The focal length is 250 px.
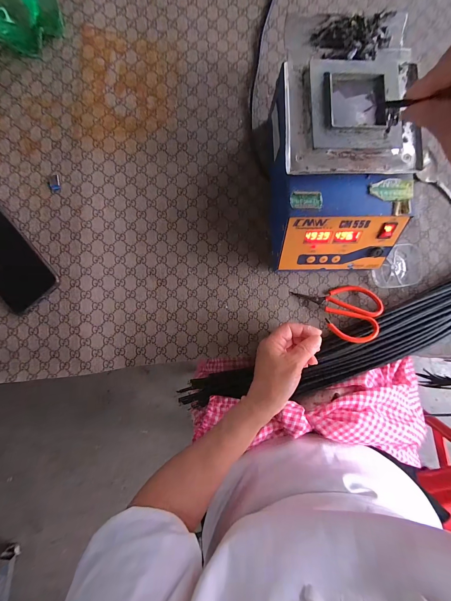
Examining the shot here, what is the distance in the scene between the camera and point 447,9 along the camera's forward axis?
14.20 inches

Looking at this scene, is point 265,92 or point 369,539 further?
point 265,92

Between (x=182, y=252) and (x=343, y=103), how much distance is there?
9.91 inches

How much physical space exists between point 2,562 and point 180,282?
1.581 meters

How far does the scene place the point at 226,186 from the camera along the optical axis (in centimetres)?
36.5

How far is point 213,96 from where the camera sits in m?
0.362

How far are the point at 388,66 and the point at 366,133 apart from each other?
77mm

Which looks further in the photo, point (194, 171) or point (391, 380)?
point (391, 380)

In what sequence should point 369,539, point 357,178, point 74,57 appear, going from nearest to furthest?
1. point 369,539
2. point 357,178
3. point 74,57

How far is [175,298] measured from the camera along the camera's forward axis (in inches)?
14.54

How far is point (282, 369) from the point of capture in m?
0.286

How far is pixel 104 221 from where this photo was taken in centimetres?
36.1

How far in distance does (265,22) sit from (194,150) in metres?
0.204

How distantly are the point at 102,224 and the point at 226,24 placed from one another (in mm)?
333

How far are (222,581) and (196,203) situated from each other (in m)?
0.390

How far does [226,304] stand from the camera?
1.211ft

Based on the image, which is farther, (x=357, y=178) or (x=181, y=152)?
(x=181, y=152)

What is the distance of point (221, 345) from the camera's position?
0.367m

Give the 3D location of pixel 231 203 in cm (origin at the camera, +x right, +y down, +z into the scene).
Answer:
(0.8, -13.9, 36.5)

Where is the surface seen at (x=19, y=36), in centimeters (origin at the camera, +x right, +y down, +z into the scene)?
(-27.6, -35.3, 33.8)

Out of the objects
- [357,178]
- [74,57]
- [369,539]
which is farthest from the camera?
[74,57]

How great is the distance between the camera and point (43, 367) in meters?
0.361

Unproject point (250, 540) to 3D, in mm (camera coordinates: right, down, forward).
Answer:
(20, 193, 204)
